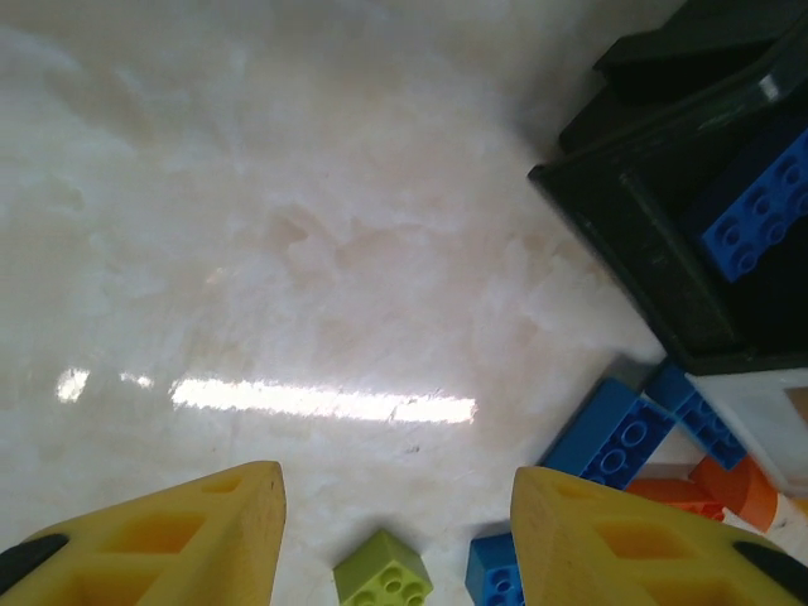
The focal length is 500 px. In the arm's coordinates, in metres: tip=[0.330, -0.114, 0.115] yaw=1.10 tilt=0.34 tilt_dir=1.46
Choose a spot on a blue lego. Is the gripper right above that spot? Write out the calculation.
Blue lego: at (619, 429)
Going straight down, the gripper lands at: (313, 313)
Error right in the image: about 0.131 m
Error up in the image: about -0.063 m
Image right, in the arm's axes = (cos(yaw), sin(yaw)) = (cos(1.10), sin(1.10)) = (0.454, 0.891)
Image up, in the arm's axes = (-sin(yaw), cos(yaw)) = (-0.891, 0.454)
Move = error right * image right + error up * image up = 0.131 * (0.454, 0.891) + (-0.063) * (-0.891, 0.454) = (0.116, 0.088) m
New position = tip + move = (0.330, -0.114) + (0.116, 0.088) = (0.446, -0.026) m
Distance to move = sqrt(0.116^2 + 0.088^2) = 0.146 m
Lined up (within 0.02 m)? 0.146 >= 0.02, so no
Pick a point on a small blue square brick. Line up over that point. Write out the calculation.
Small blue square brick: at (669, 388)
Going straight down, the gripper lands at: (313, 313)
Error right in the image: about 0.163 m
Error up in the image: about -0.051 m
Image right, in the arm's axes = (cos(yaw), sin(yaw)) = (cos(1.10), sin(1.10)) = (0.454, 0.891)
Image up, in the arm's axes = (-sin(yaw), cos(yaw)) = (-0.891, 0.454)
Move = error right * image right + error up * image up = 0.163 * (0.454, 0.891) + (-0.051) * (-0.891, 0.454) = (0.119, 0.122) m
New position = tip + move = (0.330, -0.114) + (0.119, 0.122) = (0.449, 0.008) m
Distance to move = sqrt(0.119^2 + 0.122^2) = 0.170 m
Lined up before the move (within 0.02 m)? 0.170 >= 0.02, so no
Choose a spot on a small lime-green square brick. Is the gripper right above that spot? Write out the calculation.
Small lime-green square brick: at (383, 573)
Going straight down, the gripper lands at: (313, 313)
Error right in the image: about 0.021 m
Error up in the image: about -0.118 m
Image right, in the arm's axes = (cos(yaw), sin(yaw)) = (cos(1.10), sin(1.10)) = (0.454, 0.891)
Image up, in the arm's axes = (-sin(yaw), cos(yaw)) = (-0.891, 0.454)
Move = error right * image right + error up * image up = 0.021 * (0.454, 0.891) + (-0.118) * (-0.891, 0.454) = (0.115, -0.035) m
New position = tip + move = (0.330, -0.114) + (0.115, -0.035) = (0.445, -0.149) m
Distance to move = sqrt(0.115^2 + (-0.035)^2) = 0.120 m
Lined up (within 0.02 m)? 0.120 >= 0.02, so no
